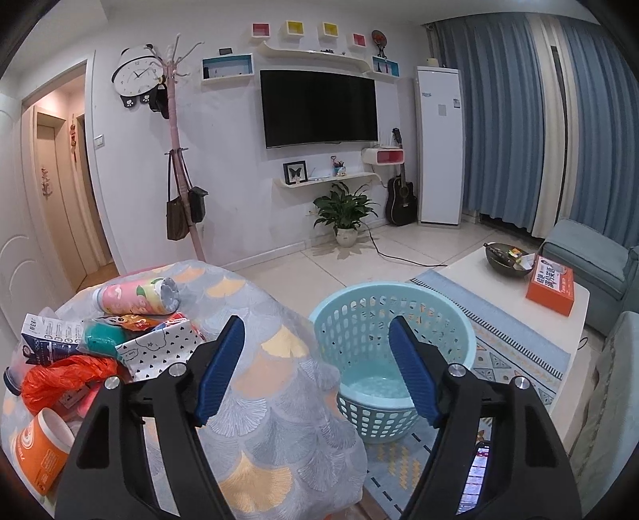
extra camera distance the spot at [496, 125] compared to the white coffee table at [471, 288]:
938 millimeters.
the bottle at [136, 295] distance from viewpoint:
255 millimeters.
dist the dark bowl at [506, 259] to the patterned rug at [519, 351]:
470 millimeters.
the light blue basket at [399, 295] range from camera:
453 millimeters.
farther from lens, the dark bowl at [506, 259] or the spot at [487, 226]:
The spot at [487, 226].
